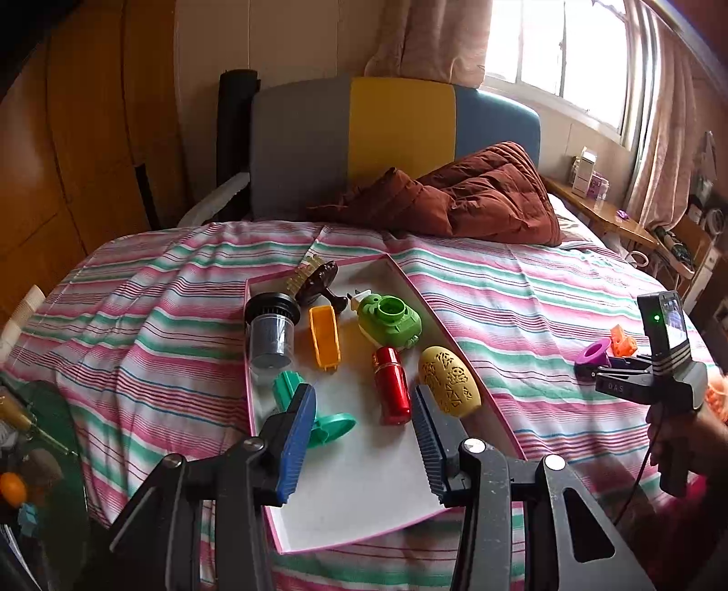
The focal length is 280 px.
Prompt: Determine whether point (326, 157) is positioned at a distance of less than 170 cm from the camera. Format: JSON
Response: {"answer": true}

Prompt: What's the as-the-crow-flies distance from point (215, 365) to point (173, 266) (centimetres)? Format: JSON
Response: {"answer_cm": 27}

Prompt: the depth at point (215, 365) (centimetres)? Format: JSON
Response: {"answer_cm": 27}

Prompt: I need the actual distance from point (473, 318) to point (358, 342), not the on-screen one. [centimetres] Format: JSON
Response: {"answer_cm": 15}

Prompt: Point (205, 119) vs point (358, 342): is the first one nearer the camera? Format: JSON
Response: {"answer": false}

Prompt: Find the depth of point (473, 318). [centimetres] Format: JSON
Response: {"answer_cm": 33}

